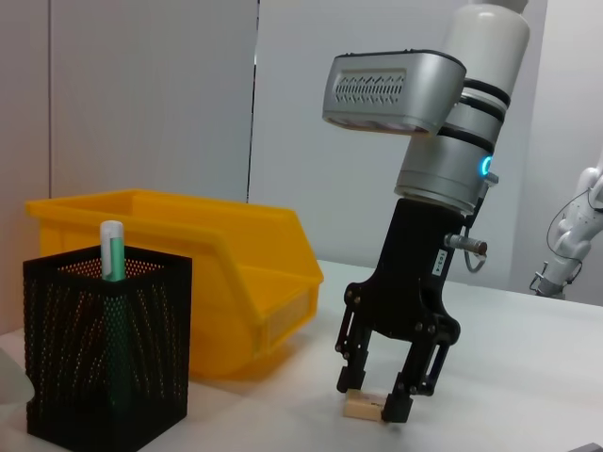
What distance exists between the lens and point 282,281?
536mm

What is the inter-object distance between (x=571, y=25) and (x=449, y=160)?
6.701 ft

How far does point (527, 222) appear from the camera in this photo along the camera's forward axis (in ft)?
7.239

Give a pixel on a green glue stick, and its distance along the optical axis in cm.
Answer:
(112, 260), 38.3 cm

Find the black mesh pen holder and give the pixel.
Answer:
(105, 363)

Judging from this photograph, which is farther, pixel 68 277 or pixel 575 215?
pixel 575 215

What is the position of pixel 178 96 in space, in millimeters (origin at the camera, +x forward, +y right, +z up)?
(703, -142, 161)

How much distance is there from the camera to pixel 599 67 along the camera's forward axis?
206.7 centimetres

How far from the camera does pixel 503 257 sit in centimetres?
81.8

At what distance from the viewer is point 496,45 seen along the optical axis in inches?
14.09

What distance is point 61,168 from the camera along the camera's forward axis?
1.793ft

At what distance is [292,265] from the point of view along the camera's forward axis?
21.18 inches

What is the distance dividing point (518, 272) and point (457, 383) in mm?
1922

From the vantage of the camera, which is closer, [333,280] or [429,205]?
[429,205]

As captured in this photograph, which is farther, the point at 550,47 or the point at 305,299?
the point at 550,47

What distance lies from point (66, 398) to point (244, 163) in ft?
1.939

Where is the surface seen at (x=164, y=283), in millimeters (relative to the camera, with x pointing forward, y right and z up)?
(347, -79, -34)

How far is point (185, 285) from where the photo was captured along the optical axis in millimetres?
367

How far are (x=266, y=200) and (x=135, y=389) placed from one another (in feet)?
1.932

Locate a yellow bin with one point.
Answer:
[226, 274]

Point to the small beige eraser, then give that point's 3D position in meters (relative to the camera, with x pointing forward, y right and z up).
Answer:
[362,408], at (0.401, 0.047, -0.126)
